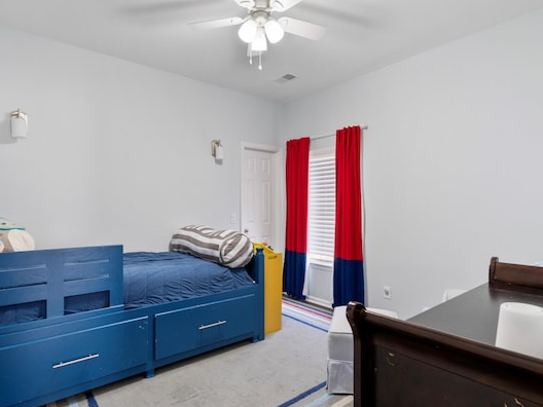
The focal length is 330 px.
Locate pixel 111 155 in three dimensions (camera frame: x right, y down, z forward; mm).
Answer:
(-1534, -457, 3091)

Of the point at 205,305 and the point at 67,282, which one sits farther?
the point at 205,305

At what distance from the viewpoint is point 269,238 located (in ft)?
14.7

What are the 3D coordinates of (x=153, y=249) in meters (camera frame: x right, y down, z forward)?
(-1.22, 0.47, 3.34)

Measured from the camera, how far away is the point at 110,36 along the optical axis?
2734mm

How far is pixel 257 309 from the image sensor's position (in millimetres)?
2810

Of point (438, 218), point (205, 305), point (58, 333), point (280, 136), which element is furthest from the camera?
point (280, 136)

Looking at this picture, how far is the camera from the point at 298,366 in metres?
2.41

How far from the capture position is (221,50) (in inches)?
118

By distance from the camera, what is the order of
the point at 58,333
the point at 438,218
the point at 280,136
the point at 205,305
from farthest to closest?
the point at 280,136 → the point at 438,218 → the point at 205,305 → the point at 58,333

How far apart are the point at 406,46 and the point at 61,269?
3.20 meters

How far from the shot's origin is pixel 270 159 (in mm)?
4494

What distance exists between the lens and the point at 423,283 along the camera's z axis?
3.06m

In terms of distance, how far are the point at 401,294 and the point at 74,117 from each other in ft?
11.4

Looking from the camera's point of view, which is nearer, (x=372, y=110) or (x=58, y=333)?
(x=58, y=333)

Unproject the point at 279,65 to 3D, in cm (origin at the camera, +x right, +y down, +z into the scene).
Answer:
(7, -139, 331)

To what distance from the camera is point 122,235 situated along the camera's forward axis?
3.13 m

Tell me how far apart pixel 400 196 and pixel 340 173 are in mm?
696

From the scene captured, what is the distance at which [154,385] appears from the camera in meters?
2.11

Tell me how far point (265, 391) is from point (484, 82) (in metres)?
2.86

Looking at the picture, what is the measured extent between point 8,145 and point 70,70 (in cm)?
84

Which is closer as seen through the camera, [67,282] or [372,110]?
[67,282]

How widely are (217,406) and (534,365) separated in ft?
5.58
